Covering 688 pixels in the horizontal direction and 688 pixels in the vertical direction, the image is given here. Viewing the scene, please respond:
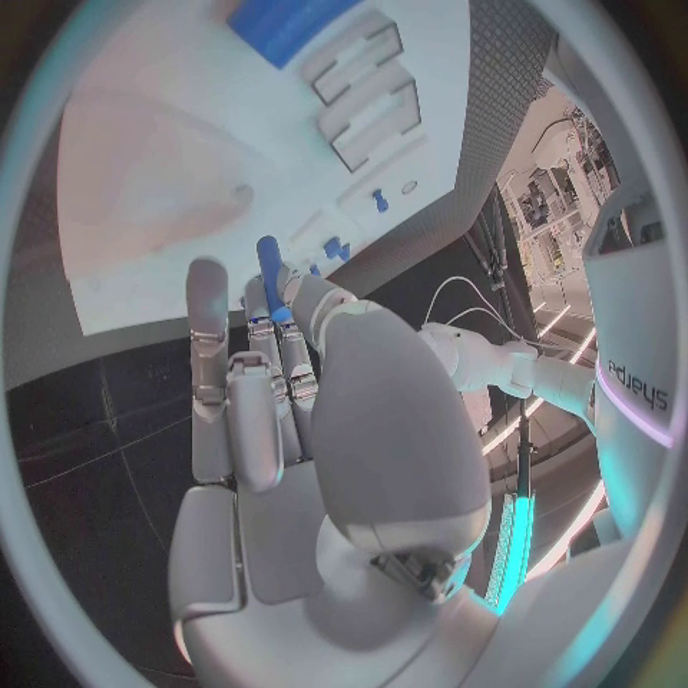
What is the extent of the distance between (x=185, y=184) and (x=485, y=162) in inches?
14.92

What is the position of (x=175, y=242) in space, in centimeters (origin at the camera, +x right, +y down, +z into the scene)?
(-13.9, -6.9, 12.3)

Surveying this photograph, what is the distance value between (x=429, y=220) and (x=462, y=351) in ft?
0.74

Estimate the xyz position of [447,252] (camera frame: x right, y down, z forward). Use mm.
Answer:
(432, -283, 654)

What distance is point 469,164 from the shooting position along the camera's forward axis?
200 mm

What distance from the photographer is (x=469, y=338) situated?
0.34 meters

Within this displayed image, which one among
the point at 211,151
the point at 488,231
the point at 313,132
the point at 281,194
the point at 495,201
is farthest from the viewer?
the point at 488,231

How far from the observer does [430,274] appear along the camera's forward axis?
0.69m

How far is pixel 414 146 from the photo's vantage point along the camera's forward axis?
148mm

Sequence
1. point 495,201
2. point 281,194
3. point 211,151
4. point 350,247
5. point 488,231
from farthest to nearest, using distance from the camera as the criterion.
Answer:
point 488,231
point 495,201
point 350,247
point 281,194
point 211,151

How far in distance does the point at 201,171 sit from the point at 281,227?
0.340 ft

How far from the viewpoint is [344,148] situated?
4.30 inches

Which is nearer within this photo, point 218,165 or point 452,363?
point 218,165

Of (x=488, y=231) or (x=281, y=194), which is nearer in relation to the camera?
(x=281, y=194)

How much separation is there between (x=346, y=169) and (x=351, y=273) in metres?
0.30

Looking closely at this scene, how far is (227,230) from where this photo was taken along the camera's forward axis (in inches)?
5.86

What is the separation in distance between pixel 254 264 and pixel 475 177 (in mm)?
375

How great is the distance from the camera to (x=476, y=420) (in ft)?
3.33

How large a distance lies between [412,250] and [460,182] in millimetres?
249

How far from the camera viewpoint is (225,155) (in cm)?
9.0

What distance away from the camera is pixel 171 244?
0.12 metres

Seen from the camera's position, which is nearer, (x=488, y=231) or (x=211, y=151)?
(x=211, y=151)

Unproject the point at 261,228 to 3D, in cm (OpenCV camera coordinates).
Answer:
(-7.7, -9.3, 17.4)
